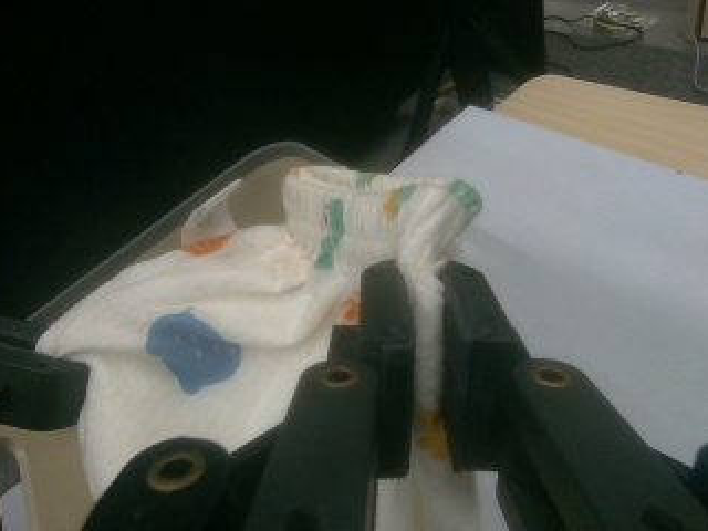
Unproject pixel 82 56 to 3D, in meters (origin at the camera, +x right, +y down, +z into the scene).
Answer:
(-0.484, -0.375, 0.879)

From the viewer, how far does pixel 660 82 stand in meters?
1.342

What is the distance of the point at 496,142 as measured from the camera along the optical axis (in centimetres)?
41.3

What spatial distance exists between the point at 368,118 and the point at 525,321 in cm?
128.2

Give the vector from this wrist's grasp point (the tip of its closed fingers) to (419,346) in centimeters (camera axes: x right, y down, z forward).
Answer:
(-0.2, 0.9, -2.2)

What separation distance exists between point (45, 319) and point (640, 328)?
375 millimetres

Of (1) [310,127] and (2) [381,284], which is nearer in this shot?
(2) [381,284]

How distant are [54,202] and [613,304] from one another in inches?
41.33

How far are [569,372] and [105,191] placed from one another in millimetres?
1137

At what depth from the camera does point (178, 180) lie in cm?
115.0

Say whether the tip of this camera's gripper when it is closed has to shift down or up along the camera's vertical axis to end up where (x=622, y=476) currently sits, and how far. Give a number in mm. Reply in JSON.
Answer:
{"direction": "down", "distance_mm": 17}

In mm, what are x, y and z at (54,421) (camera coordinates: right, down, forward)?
(-89, 46, 146)

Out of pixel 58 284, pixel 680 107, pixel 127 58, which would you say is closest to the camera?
pixel 680 107

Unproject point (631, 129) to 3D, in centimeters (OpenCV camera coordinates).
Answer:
(23.6, -11.5, 39.5)

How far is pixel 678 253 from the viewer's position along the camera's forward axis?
28.8 centimetres

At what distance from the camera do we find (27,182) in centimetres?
94.6

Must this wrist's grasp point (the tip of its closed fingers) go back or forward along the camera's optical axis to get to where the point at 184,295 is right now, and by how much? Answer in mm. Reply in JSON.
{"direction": "forward", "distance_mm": 47}

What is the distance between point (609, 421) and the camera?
0.060 meters

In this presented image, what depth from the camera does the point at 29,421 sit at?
0.148 metres

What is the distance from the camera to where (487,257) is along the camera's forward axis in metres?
0.338

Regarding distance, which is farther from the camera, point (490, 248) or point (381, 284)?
point (490, 248)

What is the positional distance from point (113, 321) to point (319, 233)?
0.074 meters

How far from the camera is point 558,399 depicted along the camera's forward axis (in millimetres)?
65

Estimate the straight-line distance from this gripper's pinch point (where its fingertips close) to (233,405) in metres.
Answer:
0.058

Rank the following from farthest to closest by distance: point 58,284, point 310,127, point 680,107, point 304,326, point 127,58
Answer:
1. point 310,127
2. point 58,284
3. point 127,58
4. point 680,107
5. point 304,326

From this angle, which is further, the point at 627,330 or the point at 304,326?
the point at 627,330
